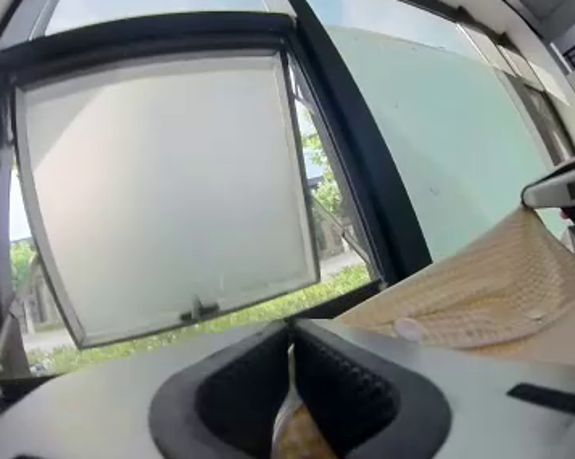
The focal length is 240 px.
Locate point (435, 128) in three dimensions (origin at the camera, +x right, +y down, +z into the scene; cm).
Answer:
(54.2, -36.2, 75.5)

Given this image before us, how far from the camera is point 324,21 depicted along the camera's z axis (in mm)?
747

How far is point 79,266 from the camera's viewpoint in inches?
20.72

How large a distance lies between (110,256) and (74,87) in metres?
0.473

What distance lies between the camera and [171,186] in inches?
22.48

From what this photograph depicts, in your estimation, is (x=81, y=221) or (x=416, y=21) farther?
(x=416, y=21)

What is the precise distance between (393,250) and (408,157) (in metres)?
0.362

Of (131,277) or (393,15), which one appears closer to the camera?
(131,277)

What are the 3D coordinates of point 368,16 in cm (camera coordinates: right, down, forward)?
(38.1, -99.0, 86.1)

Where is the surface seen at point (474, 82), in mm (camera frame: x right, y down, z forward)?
(1026, -780, 986)

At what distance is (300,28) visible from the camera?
1.806 ft

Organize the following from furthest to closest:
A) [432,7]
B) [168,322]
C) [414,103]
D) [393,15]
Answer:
[432,7] → [393,15] → [414,103] → [168,322]

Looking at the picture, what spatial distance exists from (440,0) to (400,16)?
734mm

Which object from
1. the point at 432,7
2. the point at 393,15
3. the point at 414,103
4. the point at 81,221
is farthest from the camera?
the point at 432,7

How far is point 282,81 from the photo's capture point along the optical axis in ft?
2.095

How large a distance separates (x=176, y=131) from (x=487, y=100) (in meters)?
1.499

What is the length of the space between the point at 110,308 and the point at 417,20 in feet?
6.530

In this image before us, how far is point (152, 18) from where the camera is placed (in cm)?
45.7

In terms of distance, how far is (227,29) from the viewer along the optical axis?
20.50 inches

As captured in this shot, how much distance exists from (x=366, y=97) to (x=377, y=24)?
1.897ft

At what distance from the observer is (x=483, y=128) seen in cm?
88.2

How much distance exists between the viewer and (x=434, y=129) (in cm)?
75.0

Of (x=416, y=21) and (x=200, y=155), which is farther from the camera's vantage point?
(x=416, y=21)
